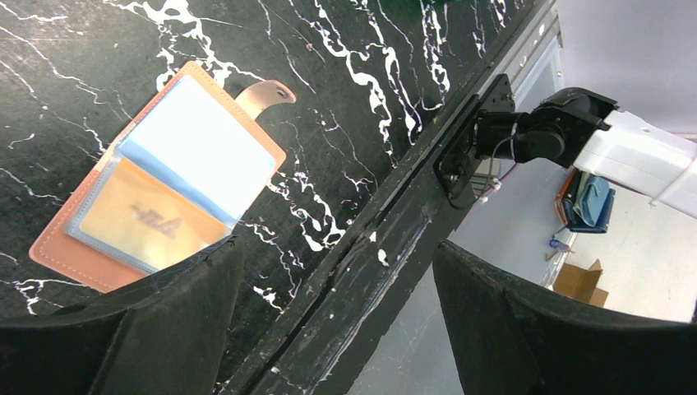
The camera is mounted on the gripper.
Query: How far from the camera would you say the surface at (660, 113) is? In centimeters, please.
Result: 60.5cm
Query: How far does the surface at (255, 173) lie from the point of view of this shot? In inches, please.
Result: 11.1in
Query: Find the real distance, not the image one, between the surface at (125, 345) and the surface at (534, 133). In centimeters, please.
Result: 43.5cm
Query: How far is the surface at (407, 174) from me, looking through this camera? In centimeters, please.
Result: 42.3cm
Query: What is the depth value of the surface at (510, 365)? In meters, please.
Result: 0.082m
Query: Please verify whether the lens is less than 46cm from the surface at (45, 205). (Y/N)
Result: Y
